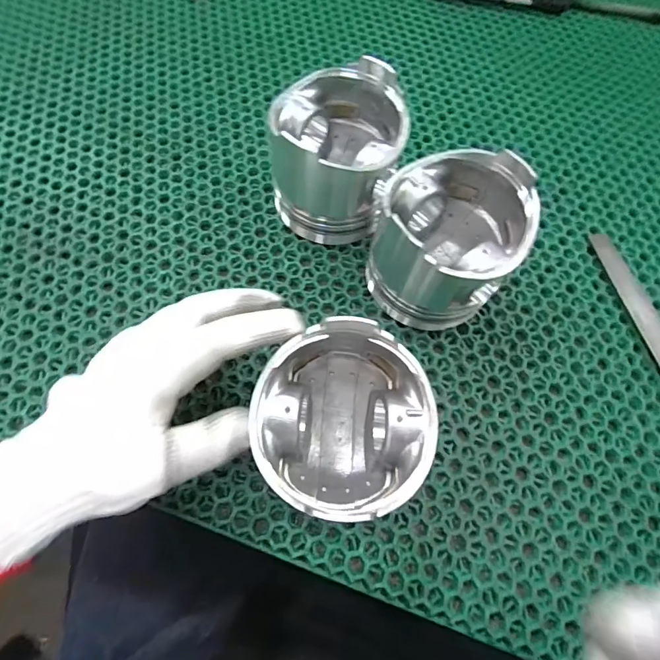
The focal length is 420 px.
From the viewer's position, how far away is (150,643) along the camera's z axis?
35.4 cm

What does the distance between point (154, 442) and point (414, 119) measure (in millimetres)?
341

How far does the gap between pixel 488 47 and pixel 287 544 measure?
1.576ft

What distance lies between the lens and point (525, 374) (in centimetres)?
29.0

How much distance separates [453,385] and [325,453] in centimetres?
10.1

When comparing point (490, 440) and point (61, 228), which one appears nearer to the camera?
point (490, 440)

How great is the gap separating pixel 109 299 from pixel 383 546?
0.810 feet

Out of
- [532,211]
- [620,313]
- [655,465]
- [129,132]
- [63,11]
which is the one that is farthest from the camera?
[63,11]

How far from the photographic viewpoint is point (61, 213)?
0.32 m

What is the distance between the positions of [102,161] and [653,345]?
0.44m

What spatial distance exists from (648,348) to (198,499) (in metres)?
0.32

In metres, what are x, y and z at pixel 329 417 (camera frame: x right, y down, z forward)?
(0.000, 0.054, 0.259)

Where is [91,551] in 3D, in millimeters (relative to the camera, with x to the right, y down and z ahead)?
(-231, 214, 405)

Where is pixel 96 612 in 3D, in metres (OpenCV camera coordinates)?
(-0.206, 0.250, 0.369)

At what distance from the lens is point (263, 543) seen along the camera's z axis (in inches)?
9.66

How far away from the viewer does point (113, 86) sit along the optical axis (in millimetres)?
372

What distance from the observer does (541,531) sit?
0.832 ft

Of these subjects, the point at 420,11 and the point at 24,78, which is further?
the point at 420,11

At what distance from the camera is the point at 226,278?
1.008 feet

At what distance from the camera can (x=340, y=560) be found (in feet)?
0.80

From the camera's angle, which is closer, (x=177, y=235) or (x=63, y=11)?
(x=177, y=235)

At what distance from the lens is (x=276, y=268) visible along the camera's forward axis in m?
0.31

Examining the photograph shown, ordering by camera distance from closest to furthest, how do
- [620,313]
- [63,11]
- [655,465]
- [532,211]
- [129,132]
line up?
[532,211], [655,465], [620,313], [129,132], [63,11]
